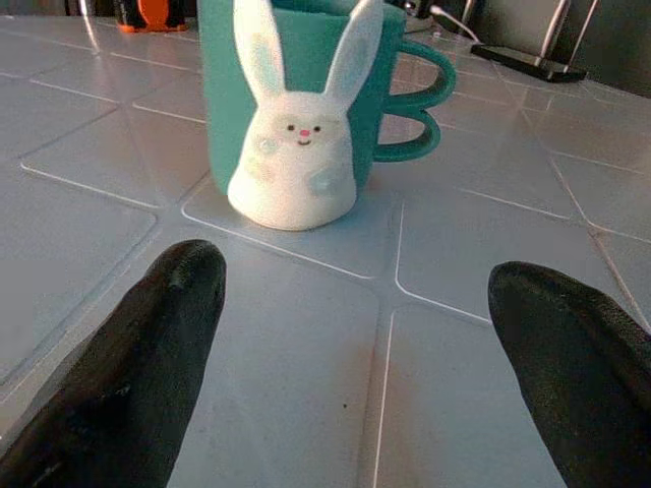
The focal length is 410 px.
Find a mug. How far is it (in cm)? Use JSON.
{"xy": [299, 70], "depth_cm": 14.5}
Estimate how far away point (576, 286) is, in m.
0.079
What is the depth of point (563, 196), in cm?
25.5
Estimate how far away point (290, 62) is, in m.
0.143
